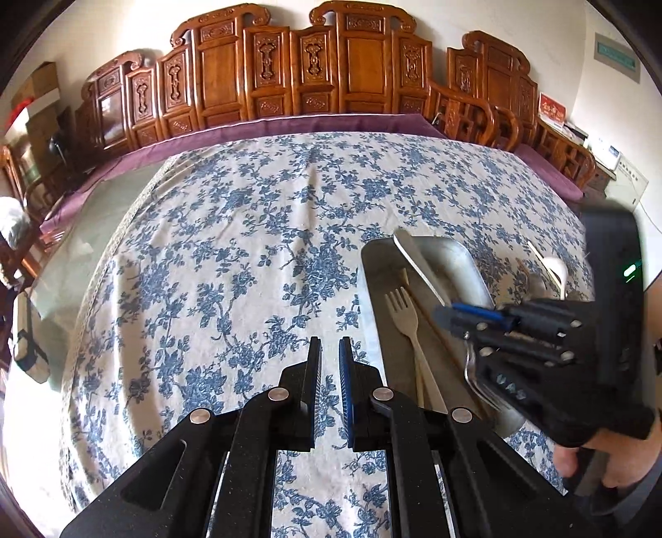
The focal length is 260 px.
What's the spatial distance between the metal fork near x=471, y=374 and the blue floral cloth near x=248, y=248, in cm? 28.6 centimeters
How far into the scene is the point at x=238, y=421, counting from the camera, in cm? 6.5 centimeters
Which is nearer in depth, the tray near x=372, y=265 or the metal fork near x=471, y=374? The metal fork
depth check: the cream fork near x=404, y=315 beyond the blue floral cloth near x=248, y=248? No
